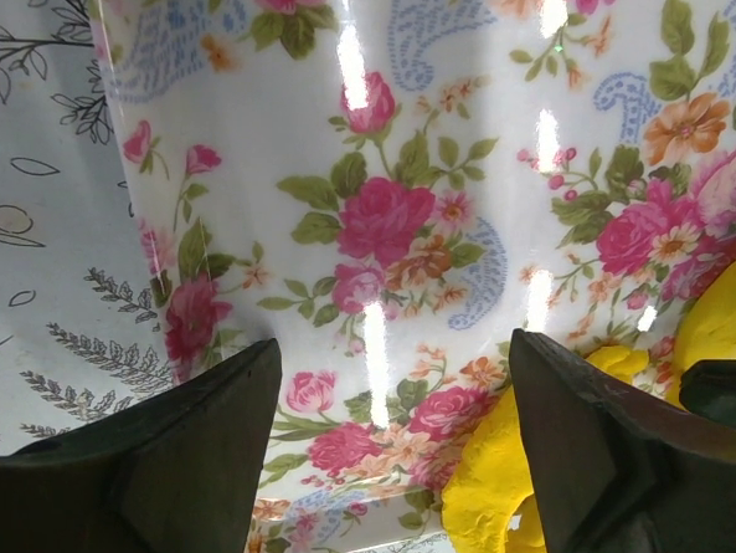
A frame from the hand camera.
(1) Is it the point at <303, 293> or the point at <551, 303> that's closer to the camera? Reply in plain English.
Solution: The closer one is the point at <303, 293>.
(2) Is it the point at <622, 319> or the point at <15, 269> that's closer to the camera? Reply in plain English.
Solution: The closer one is the point at <15, 269>.
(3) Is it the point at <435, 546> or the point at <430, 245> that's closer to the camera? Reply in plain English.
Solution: The closer one is the point at <430, 245>.
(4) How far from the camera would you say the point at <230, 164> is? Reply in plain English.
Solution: 0.120 m, roughly.
